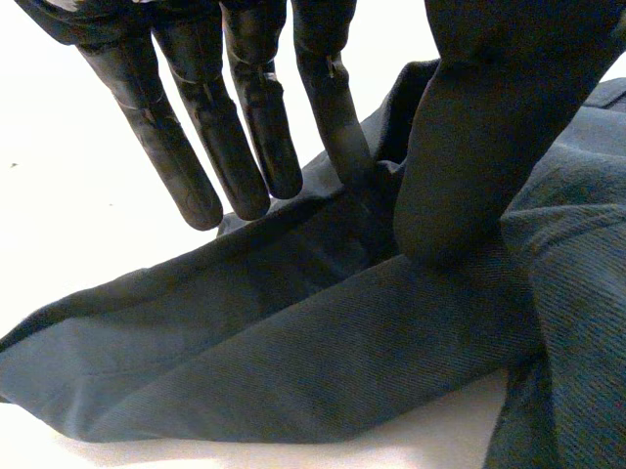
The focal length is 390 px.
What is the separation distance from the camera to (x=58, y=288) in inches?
19.17

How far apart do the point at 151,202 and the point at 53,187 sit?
0.13 meters

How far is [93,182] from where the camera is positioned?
0.53 meters

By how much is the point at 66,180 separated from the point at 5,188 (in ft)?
0.21

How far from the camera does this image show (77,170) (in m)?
0.51

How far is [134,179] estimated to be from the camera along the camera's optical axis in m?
0.57

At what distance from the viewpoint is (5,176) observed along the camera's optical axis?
17.95 inches

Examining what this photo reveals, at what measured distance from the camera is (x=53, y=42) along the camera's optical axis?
504 mm

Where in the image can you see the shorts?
(293,362)

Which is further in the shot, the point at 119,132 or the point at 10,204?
the point at 119,132

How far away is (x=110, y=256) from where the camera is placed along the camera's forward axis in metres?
0.54

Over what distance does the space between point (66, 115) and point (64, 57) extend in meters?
0.08

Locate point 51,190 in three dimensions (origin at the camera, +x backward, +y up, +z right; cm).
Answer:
(-49.0, 6.2, -33.8)

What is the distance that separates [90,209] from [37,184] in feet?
0.22

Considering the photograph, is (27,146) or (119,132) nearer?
(27,146)

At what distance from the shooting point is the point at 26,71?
479mm

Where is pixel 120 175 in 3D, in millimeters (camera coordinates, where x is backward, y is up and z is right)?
(-556, 91, -281)
